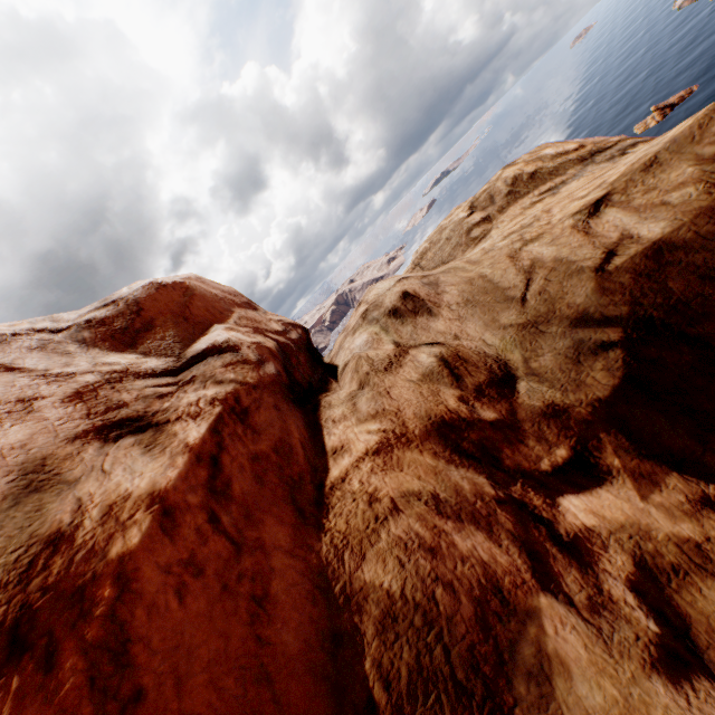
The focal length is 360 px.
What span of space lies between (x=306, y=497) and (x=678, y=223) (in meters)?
5.17

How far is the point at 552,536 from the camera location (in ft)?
10.7

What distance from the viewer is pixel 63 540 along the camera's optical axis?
2402 mm

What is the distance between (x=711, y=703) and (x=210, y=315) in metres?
6.61

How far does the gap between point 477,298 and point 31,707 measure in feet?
20.8

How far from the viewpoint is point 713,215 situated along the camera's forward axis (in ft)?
13.0

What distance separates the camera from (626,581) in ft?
9.49

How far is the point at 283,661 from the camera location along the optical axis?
8.23 ft

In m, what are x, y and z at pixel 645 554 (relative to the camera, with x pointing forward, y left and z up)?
(3.06, -2.46, -1.69)

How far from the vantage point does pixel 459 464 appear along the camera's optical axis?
3.94m

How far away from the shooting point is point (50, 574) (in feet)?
7.22

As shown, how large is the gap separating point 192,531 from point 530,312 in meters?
4.99

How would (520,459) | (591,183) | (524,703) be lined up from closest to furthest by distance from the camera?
(524,703) → (520,459) → (591,183)

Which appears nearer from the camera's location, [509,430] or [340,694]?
[340,694]

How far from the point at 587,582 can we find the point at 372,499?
1.84 m

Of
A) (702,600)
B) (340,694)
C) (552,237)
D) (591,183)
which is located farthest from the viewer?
(591,183)

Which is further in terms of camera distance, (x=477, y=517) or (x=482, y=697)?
(x=477, y=517)

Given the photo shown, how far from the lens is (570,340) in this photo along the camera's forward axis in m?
4.59

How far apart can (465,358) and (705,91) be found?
98.2 meters

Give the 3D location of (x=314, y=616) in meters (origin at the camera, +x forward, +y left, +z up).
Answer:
(2.76, 0.33, -2.00)

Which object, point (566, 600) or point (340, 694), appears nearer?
point (340, 694)

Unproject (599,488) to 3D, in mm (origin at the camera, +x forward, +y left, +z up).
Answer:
(3627, -2454, -1332)

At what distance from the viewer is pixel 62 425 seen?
335 centimetres
